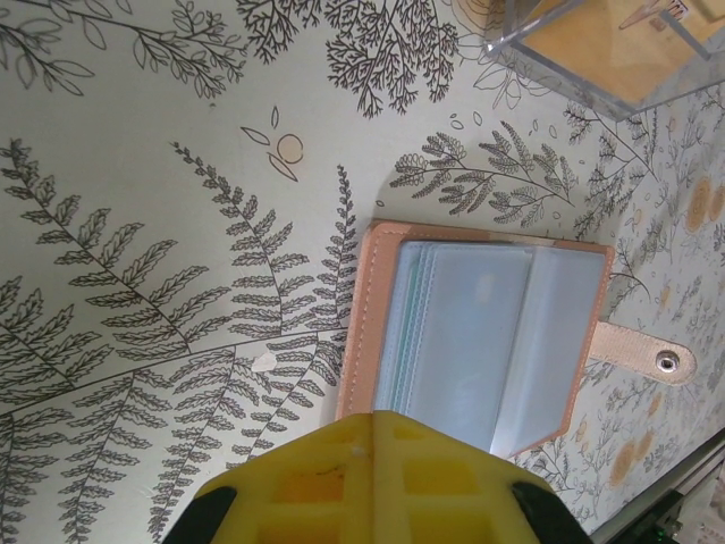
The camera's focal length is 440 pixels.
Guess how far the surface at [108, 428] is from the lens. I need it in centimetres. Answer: I'd estimate 10.2 cm.
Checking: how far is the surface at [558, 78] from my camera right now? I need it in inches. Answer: The camera is 6.6 in from the surface at [558, 78].
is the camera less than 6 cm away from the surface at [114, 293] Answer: No
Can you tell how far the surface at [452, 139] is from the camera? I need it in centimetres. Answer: Somewhere near 14.6 cm.
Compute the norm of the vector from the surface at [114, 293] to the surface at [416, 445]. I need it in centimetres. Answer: The distance is about 7.1 cm.
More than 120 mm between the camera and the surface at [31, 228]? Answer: No
